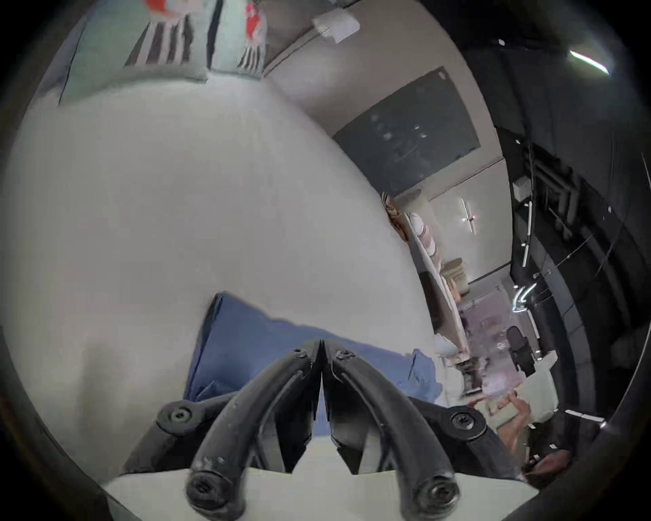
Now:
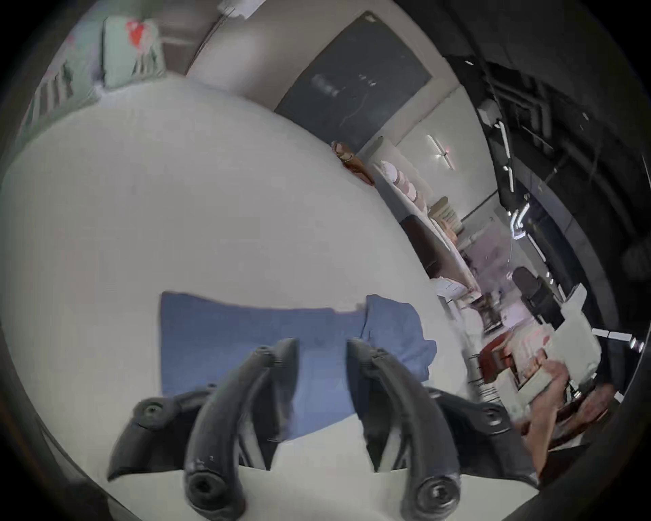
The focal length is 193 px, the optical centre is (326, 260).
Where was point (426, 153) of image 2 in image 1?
[454, 214]
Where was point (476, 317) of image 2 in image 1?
[459, 377]
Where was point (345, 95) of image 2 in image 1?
[396, 141]
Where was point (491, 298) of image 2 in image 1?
[477, 363]
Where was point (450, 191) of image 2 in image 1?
[466, 254]
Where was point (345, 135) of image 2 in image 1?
[386, 179]
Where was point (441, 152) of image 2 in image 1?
[468, 217]
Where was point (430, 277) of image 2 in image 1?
[434, 332]
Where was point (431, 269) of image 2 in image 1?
[434, 325]
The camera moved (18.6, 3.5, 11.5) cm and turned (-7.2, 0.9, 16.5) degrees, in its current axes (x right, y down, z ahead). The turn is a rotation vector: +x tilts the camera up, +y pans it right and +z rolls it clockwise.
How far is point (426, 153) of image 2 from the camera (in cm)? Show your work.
In image 1: (454, 214)
Lens distortion: too large to triangulate
Depth ≈ 295.0 cm
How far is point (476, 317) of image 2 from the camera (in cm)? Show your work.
In image 1: (459, 377)
Lens distortion: too large to triangulate
Depth ≈ 318.2 cm
